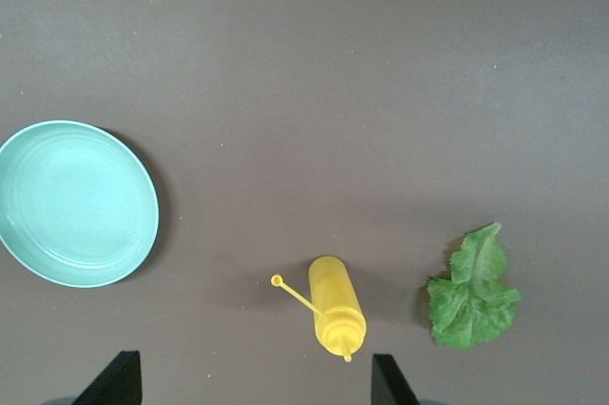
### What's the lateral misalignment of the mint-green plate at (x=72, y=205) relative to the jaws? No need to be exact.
Close to 10 inches to the left.

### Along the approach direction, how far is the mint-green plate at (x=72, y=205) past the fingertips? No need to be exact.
The mint-green plate at (x=72, y=205) is 13 inches ahead.

